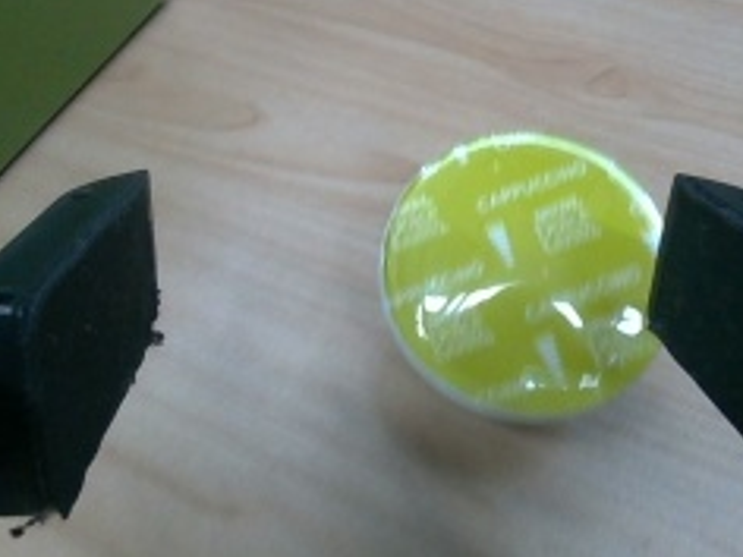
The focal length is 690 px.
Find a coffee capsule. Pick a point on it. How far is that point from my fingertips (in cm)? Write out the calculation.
Where the fingertips would meet: pixel (389, 225), depth ≈ 11.2 cm
Coffee capsule: pixel (521, 275), depth ≈ 12.4 cm
Forward = object depth - fingertip depth = 12.4 - 11.2 = 1.2 cm
Right of the fingertips ≈ 2.5 cm
Down from the fingertips ≈ 1.0 cm
Distance = sqrt(forward^2 + right^2 + down^2) = sqrt(1.2^2 + 2.5^2 + 1.0^2) = 2.9 cm
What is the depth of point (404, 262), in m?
0.128
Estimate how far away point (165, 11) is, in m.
0.228
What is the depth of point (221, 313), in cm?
15.7
